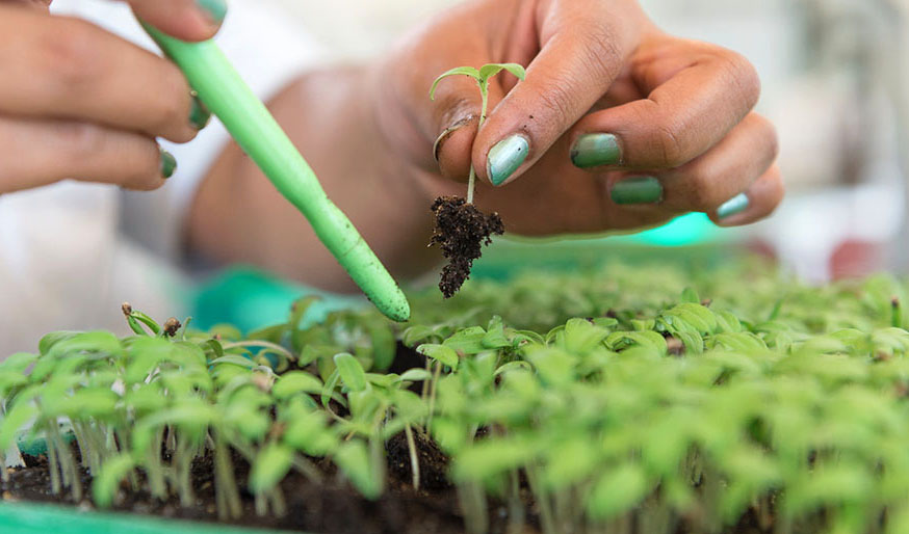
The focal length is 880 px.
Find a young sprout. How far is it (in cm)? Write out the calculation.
Location: (463, 213)
Edge pixels: (450, 296), (484, 65)
Span in the image = sqrt((484 - 450)^2 + (296 - 65)^2) = 233 px
Actual span ≈ 6.3 cm
Distance from the camera = focal length * actual span / span in the image = 880 * 6.3 / 233 = 23.8 cm
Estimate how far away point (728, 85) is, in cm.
26.7
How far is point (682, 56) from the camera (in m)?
0.278
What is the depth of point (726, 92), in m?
0.266
